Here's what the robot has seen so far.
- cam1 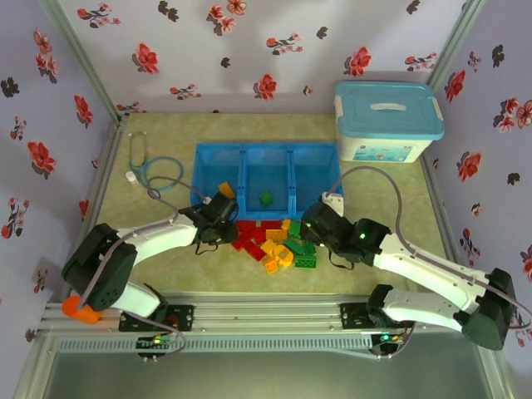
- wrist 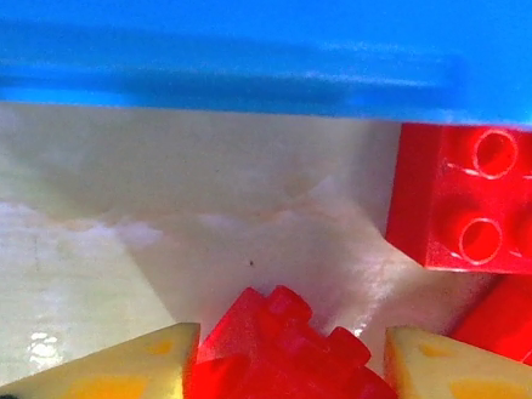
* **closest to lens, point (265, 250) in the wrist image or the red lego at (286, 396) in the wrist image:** the red lego at (286, 396) in the wrist image
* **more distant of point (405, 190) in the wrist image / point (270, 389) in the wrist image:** point (405, 190) in the wrist image
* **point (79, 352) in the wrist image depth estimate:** 104 millimeters
